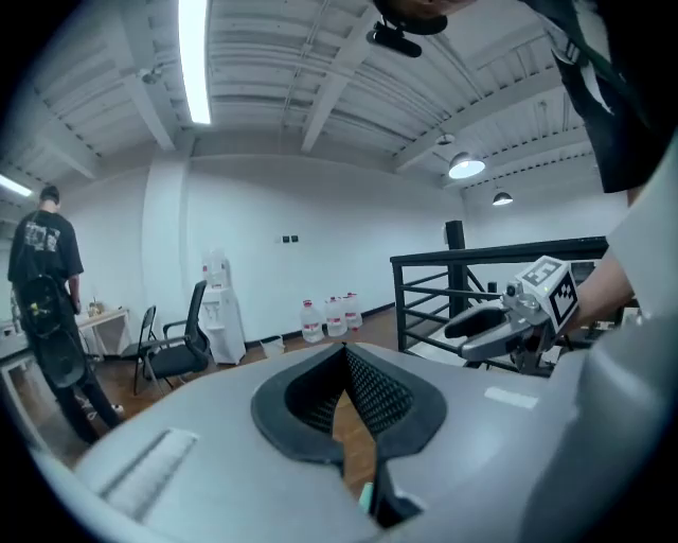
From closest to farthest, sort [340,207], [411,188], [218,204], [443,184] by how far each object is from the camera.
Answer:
[218,204] → [340,207] → [411,188] → [443,184]

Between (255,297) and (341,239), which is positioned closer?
(255,297)

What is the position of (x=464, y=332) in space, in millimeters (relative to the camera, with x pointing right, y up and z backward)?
(200, -105, -209)

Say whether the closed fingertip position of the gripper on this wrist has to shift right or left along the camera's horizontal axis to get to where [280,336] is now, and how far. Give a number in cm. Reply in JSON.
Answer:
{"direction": "left", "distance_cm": 69.8}

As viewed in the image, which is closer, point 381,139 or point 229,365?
point 229,365

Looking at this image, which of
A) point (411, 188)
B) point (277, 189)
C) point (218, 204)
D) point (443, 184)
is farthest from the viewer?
point (443, 184)

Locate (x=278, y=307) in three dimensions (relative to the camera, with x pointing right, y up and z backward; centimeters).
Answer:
(-80.0, -50.3, -193.7)

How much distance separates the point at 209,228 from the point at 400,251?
2.98 m

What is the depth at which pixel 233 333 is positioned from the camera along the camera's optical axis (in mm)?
1470

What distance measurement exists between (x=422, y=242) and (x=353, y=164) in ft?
6.77

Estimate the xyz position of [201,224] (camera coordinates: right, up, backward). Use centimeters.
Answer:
(-163.3, 51.3, -149.6)

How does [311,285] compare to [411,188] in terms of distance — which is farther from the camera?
[411,188]

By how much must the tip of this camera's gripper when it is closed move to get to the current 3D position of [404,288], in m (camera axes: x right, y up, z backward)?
(0.428, -0.092, -0.935)

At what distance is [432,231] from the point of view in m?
3.32

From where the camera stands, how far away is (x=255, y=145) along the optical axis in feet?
5.49

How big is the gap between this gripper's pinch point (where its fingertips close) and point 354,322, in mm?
2158

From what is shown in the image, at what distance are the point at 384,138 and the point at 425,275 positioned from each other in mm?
2590

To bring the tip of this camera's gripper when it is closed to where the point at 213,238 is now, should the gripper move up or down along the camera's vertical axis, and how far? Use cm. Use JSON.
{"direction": "up", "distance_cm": 40.4}

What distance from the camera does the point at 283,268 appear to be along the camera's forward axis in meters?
1.98

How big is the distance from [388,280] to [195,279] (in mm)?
2812

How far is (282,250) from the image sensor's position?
197.1 centimetres

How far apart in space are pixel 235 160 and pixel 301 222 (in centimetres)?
122.7

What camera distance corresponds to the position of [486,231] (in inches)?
145.05

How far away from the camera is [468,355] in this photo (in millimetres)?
147

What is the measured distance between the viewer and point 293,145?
189.9 centimetres

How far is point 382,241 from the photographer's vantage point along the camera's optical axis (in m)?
2.67

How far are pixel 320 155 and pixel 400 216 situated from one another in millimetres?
1775
